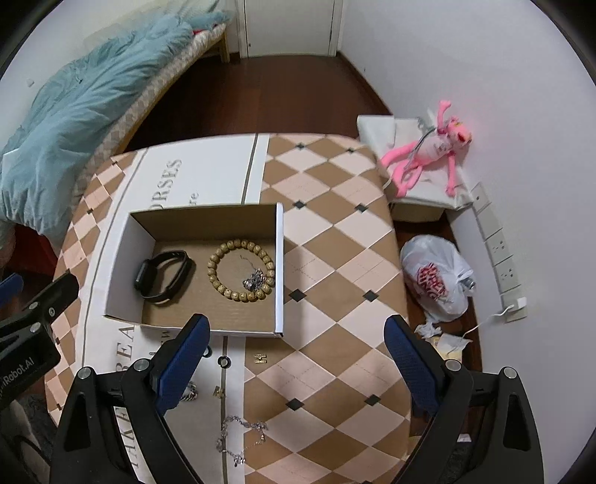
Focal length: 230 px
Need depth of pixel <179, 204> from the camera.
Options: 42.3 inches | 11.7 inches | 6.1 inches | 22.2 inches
11.7 inches
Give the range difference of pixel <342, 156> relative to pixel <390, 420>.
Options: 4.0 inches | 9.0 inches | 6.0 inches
6.0 inches
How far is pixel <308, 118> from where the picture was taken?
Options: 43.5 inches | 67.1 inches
43.5 inches
